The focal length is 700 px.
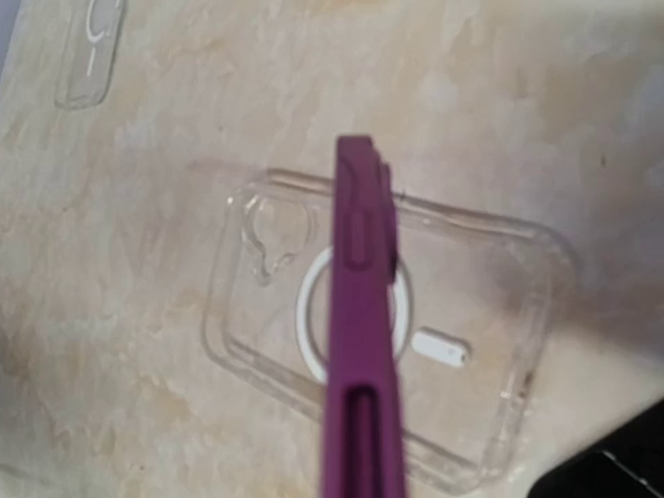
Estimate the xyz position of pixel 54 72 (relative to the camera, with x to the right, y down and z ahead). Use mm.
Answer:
(-219, -138, 523)

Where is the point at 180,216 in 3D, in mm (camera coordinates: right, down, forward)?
(-75, -16, 344)

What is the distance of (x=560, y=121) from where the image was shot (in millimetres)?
197

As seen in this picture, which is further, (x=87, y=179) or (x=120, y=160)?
(x=87, y=179)

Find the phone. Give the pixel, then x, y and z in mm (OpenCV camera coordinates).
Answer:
[363,425], at (3, 17, 67)

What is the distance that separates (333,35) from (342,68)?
0.71 inches

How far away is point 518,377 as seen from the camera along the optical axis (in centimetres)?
19.6

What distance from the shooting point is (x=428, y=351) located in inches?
8.69

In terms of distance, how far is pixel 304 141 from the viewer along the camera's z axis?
0.28 m

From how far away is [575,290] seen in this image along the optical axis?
0.19 m

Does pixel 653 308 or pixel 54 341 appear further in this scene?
pixel 54 341

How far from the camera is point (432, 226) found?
227 millimetres

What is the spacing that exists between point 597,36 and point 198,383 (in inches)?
8.68

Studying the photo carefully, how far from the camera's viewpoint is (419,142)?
0.24m

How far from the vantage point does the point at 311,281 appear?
0.27 m

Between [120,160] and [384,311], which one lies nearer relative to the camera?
[384,311]

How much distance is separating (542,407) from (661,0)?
11.9 cm

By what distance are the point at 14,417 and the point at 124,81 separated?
258 millimetres
